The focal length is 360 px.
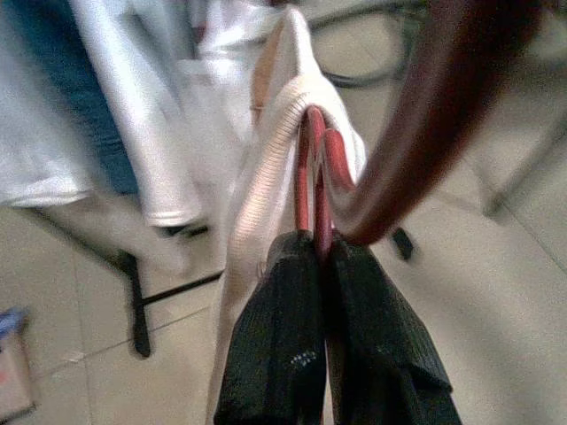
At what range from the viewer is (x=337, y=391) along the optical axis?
65 mm

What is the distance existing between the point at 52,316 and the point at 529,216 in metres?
1.17

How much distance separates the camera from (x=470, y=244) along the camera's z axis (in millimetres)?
824

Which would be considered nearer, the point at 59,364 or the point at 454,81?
the point at 454,81

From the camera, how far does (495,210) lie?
0.86 metres

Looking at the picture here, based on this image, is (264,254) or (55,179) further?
(55,179)

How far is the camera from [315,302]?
6.6 cm

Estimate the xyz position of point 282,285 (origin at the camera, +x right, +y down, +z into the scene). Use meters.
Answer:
(0.000, 0.014, 0.068)

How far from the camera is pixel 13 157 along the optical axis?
325 millimetres

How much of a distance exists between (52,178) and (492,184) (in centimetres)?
92.8

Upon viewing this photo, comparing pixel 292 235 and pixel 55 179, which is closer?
pixel 292 235

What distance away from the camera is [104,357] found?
804 mm

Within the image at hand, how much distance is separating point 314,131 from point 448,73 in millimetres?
43

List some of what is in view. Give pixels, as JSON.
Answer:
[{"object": "red wire hanger", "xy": [302, 190]}]

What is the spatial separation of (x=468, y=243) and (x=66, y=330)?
967 millimetres

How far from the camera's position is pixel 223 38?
0.47 meters

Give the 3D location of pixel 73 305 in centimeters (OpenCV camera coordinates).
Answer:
(-51.2, 22.7, 87.2)

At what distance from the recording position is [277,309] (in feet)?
0.21
